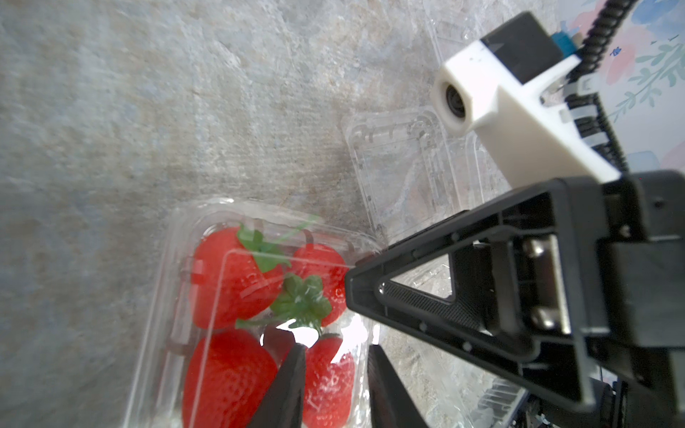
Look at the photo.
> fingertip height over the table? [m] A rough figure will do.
0.05 m
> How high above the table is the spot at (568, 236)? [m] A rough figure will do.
0.11 m
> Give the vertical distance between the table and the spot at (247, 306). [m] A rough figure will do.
0.03 m
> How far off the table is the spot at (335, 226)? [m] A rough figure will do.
0.00 m
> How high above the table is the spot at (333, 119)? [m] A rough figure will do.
0.00 m
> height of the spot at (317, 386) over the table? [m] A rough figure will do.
0.04 m
